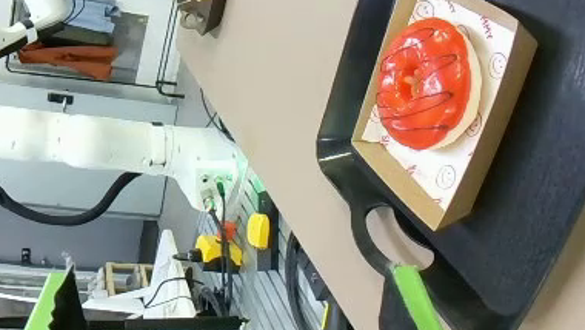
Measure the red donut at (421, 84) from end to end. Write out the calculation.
Physical size ≈ 9.0 cm
Opposite edges: (418, 150), (439, 19)
Size in the image = √((439 − 418)² + (150 − 19)²) = 133 px
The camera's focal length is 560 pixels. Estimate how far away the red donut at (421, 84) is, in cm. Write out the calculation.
Distance = focal length × physical size ÷ size in the image = 560 × 9.0 ÷ 133 = 37.9 cm
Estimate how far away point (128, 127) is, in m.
1.154
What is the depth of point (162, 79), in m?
4.812
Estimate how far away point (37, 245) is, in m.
4.932
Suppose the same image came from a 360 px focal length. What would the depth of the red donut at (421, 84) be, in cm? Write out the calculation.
Distance = focal length × physical size ÷ size in the image = 360 × 9.0 ÷ 133 = 24.4 cm
